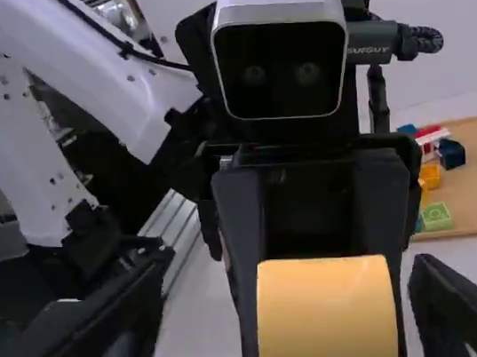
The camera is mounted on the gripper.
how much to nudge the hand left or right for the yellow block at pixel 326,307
0.9 cm right
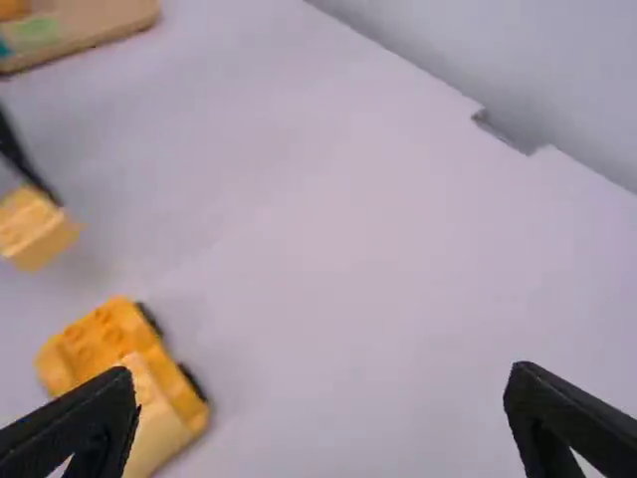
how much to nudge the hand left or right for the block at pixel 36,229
14.1 cm left
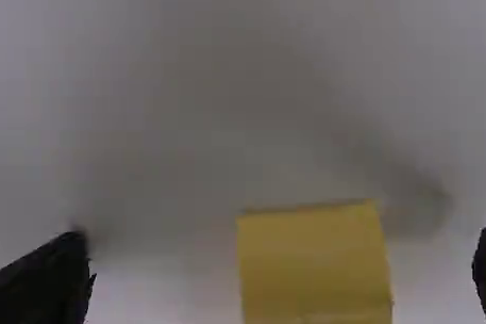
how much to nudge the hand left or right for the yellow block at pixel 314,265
0.7 cm right
